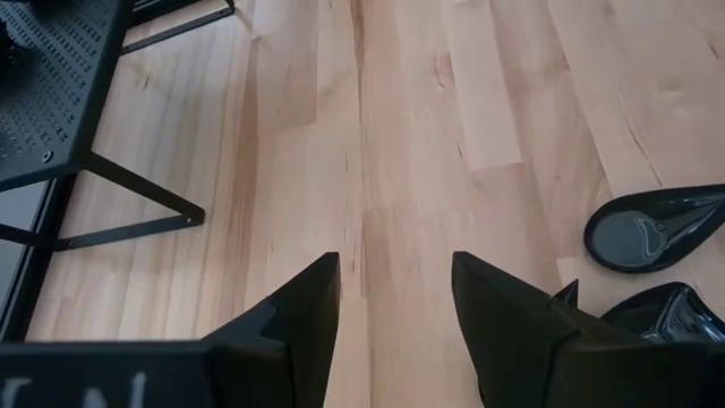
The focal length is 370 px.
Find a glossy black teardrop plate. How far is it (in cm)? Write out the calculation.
Pixel: (650, 226)
Opposite edges: (651, 192), (663, 267)
Span in pixels = sqrt((663 - 651)**2 + (267 - 192)**2) = 76 px
Physical span ~ 4.8 cm
Depth = focal length * physical span / span in pixels = 370 * 4.8 / 76 = 23.4 cm
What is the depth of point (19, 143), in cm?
27.8
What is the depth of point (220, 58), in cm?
46.2
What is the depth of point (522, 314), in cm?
6.7
